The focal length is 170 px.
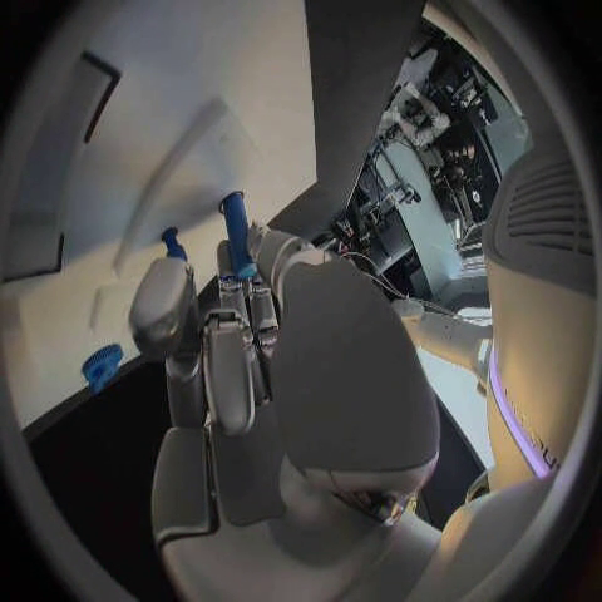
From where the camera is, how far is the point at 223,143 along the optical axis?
0.231 ft

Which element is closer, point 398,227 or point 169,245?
point 169,245

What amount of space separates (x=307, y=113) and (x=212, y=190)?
78mm

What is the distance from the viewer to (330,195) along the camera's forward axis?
0.29 metres

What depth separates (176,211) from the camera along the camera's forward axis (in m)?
0.08

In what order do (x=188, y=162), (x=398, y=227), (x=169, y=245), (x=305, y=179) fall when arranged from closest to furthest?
(x=188, y=162) < (x=169, y=245) < (x=305, y=179) < (x=398, y=227)

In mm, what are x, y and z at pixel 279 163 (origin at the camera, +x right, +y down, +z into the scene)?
(-14, -90, 121)

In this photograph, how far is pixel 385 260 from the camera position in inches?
47.43

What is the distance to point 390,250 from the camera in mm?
1177

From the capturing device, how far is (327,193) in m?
0.27

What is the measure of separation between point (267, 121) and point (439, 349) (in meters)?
0.47

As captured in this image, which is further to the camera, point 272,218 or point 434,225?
point 434,225

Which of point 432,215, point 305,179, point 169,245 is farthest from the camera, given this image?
point 432,215

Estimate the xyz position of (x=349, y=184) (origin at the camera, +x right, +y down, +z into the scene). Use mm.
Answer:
(108, -191, 307)

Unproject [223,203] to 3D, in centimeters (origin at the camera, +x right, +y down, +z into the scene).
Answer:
(-5.2, -5.6, 10.7)

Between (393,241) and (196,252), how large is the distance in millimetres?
1382

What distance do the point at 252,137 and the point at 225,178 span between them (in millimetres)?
27

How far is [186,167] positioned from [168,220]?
3.2cm

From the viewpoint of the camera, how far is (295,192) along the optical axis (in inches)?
7.52

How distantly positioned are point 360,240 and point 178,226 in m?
0.52

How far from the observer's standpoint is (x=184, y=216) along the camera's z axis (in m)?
0.09

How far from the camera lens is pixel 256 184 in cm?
12.5

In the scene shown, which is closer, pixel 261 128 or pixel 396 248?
pixel 261 128
